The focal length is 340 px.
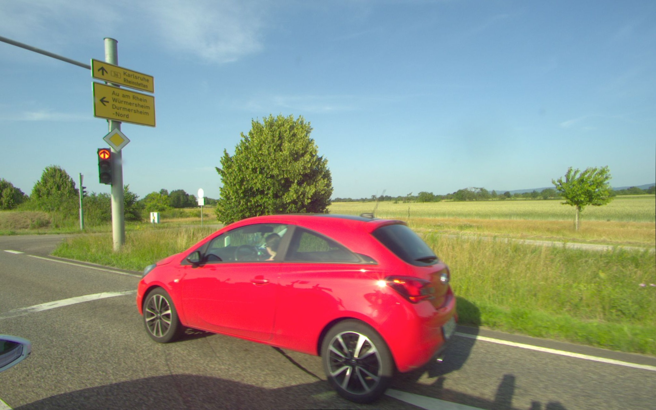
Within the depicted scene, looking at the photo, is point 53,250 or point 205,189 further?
point 205,189

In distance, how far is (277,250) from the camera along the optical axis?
12.0ft

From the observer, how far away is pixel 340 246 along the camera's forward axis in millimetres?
2978

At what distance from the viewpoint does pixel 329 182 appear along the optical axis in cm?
2053

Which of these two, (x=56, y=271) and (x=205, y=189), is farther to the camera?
(x=205, y=189)

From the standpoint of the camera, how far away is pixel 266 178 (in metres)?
20.2

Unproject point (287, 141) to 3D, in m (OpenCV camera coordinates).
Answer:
(-2.38, -3.88, 19.44)

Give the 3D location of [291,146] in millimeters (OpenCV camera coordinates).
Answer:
(-2087, -3552, 18994)

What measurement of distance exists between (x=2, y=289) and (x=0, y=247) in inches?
422

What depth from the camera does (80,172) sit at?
24.2 m

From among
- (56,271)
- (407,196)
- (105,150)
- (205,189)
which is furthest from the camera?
(407,196)

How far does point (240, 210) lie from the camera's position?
61.9 ft

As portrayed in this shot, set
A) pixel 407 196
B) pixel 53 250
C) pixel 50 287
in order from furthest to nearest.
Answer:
pixel 407 196 → pixel 53 250 → pixel 50 287

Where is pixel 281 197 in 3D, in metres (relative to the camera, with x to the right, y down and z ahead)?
(-2.70, -0.77, 19.18)

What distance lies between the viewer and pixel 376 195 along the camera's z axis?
33.6 meters

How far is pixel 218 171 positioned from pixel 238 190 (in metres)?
1.86

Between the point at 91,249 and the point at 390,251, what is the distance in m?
12.4

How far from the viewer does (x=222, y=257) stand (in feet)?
12.8

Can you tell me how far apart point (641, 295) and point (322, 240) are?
24.7 feet

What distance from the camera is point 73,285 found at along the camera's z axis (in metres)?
6.97

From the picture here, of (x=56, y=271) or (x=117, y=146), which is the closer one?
(x=56, y=271)

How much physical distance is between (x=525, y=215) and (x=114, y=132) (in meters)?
43.0

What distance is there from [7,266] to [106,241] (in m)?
2.96
